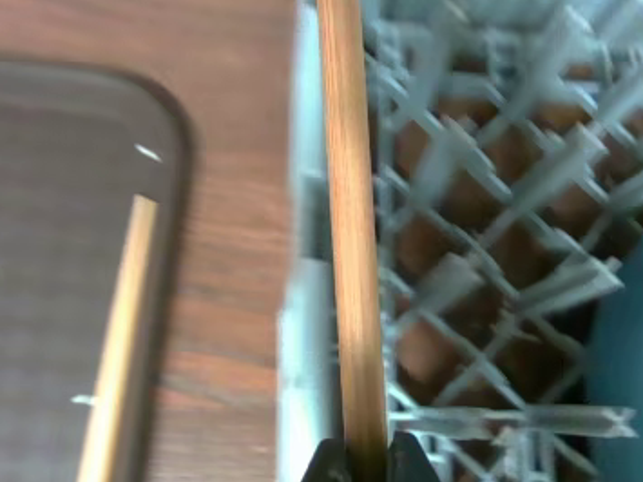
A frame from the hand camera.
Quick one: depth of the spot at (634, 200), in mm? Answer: 284
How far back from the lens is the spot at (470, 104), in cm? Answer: 31.6
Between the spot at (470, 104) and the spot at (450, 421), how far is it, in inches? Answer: 6.6
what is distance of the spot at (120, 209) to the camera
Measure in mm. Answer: 300
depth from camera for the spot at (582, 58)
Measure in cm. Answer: 31.7
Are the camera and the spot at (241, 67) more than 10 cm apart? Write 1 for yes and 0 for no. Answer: 1
